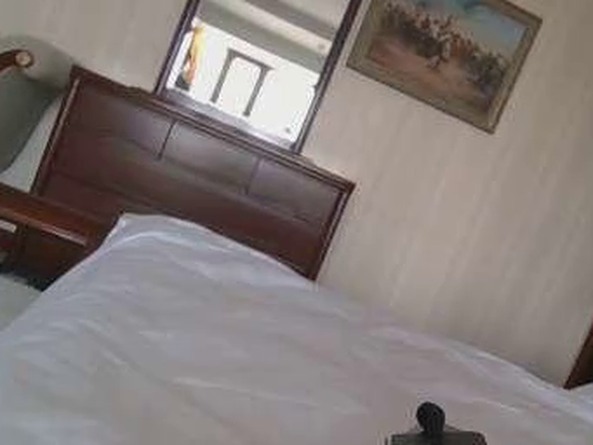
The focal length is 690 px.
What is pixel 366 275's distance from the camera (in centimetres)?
340.0

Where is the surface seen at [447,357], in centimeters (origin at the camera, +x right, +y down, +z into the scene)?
(24.6, 21.9, 108.5)

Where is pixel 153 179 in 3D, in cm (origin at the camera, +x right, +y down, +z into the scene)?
(-54.9, -16.0, 282.5)

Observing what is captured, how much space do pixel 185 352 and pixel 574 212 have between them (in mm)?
3216

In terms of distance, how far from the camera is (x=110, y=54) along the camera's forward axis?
3230 mm

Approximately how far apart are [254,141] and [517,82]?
1412mm

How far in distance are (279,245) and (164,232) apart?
1.668m

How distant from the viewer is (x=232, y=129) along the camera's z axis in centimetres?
285.0

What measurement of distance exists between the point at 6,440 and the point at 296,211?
252.4cm

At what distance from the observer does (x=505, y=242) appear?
11.295ft

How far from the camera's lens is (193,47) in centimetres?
320.7

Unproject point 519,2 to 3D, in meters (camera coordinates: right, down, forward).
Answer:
(1.088, -1.075, 3.341)

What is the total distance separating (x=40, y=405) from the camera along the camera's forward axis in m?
0.418

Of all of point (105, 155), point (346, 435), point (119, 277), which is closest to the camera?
point (346, 435)

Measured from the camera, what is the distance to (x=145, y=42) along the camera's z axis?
3.237 meters

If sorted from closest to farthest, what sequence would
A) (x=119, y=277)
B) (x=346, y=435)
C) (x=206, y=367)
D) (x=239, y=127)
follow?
(x=346, y=435)
(x=206, y=367)
(x=119, y=277)
(x=239, y=127)

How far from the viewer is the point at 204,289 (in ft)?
3.043

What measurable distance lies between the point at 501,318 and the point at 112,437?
3308 mm

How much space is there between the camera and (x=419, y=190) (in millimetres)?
3388

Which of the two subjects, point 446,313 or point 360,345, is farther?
point 446,313

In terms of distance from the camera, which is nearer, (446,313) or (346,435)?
(346,435)

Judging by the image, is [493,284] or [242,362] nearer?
[242,362]

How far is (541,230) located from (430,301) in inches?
27.33
